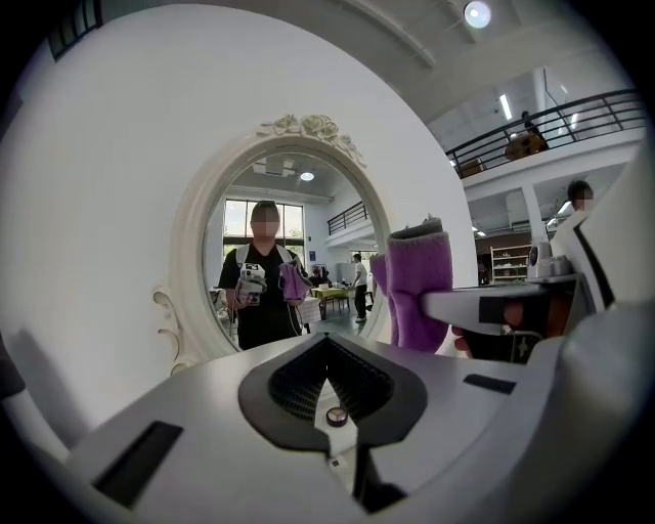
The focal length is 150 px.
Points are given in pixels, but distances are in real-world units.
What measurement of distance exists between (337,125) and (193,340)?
1.918 feet

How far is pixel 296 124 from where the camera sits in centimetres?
29.5

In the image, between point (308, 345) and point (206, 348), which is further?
point (206, 348)

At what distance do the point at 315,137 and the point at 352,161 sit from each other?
0.117 m

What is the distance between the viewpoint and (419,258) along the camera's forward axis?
12.4 cm

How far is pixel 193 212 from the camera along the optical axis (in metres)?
0.203

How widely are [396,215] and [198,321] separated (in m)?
0.543

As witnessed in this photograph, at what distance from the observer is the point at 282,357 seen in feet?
0.239

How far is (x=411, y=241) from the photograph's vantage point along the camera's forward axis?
124 millimetres

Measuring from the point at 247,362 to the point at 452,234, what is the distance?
105.2 cm

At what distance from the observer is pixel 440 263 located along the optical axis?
0.122 m

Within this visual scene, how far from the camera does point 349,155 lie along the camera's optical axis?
14.76 inches

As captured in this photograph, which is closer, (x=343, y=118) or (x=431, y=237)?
(x=431, y=237)

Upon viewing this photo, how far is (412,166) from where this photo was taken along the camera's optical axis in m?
0.571

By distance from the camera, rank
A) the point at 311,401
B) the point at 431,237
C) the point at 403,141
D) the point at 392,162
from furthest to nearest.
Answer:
the point at 403,141, the point at 392,162, the point at 431,237, the point at 311,401

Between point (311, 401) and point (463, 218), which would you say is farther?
point (463, 218)

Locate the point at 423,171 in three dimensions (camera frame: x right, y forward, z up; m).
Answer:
(0.478, 0.629, 0.434)

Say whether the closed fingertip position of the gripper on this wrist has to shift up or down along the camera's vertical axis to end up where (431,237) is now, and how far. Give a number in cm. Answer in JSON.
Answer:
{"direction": "up", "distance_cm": 7.3}

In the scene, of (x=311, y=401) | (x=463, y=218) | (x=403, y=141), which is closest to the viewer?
(x=311, y=401)

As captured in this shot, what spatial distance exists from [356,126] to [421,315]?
1.836 feet

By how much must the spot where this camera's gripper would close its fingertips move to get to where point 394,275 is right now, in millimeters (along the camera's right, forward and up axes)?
(55, 25, 38)

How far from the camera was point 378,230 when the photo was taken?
0.453 m

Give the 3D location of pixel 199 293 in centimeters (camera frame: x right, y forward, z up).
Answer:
(-20.3, 20.3, -5.4)

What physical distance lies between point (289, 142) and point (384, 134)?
416 mm

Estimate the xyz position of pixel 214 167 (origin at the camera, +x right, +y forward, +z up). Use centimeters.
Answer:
(-20.3, 22.0, 16.8)

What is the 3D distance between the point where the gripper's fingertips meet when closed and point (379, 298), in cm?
35.6

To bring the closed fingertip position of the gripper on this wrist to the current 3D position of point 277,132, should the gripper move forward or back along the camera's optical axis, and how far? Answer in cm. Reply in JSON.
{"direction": "forward", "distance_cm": 17.0}
